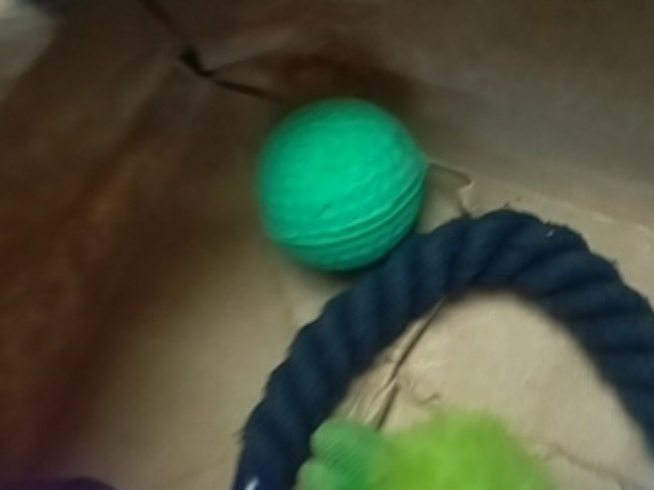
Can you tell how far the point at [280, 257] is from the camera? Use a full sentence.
In camera coordinates, the point at [280, 257] has a depth of 178 mm.
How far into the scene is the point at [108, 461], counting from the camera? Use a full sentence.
The estimated depth of the point at [108, 461] from the camera is 171 mm.
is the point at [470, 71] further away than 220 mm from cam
No.
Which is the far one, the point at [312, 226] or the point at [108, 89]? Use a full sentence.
Depth comparison of the point at [312, 226] and the point at [108, 89]: the farther is the point at [108, 89].
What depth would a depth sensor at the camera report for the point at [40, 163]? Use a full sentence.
The distance between the lens and the point at [40, 163] is 164 mm.
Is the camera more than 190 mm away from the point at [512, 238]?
No.
